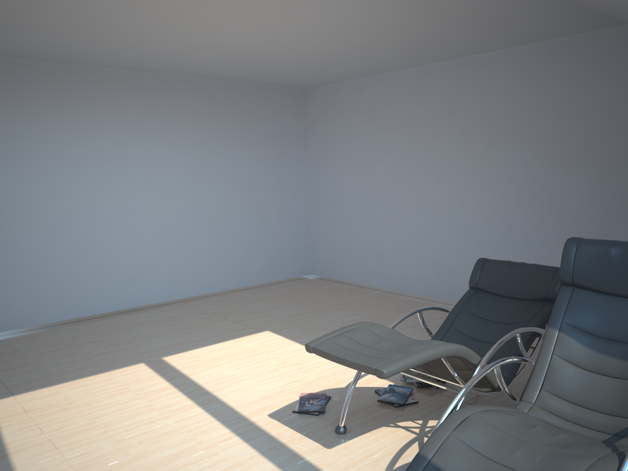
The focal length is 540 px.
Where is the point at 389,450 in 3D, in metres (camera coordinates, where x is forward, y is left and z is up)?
(3.27, -0.46, -1.29)

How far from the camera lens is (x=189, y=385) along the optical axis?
4350 mm

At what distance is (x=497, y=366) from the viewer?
2814 millimetres

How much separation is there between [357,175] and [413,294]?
1858 mm

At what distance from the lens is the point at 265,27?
15.6ft

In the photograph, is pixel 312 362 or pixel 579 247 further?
pixel 312 362

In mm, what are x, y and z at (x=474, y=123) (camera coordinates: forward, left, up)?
(6227, -1836, 1281)

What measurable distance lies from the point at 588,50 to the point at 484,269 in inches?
103

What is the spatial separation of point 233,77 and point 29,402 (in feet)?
15.4

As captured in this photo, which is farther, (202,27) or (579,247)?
(202,27)

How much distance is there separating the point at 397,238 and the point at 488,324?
3420 mm

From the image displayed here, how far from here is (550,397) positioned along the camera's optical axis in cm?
287

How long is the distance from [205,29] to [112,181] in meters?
2.54

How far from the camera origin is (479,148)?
20.4 ft

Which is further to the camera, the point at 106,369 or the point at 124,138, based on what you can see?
the point at 124,138

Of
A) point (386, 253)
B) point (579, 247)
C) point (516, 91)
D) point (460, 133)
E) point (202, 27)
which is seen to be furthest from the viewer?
point (386, 253)

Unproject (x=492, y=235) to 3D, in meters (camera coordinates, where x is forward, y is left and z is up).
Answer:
(6.19, -2.03, 0.00)

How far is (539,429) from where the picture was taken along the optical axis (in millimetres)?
2450

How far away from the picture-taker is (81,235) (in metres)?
6.32

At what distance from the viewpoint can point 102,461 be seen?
3221 mm

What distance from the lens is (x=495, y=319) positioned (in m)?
3.93

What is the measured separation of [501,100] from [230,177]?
366 centimetres

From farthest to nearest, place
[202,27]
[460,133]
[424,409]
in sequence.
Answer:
[460,133], [202,27], [424,409]
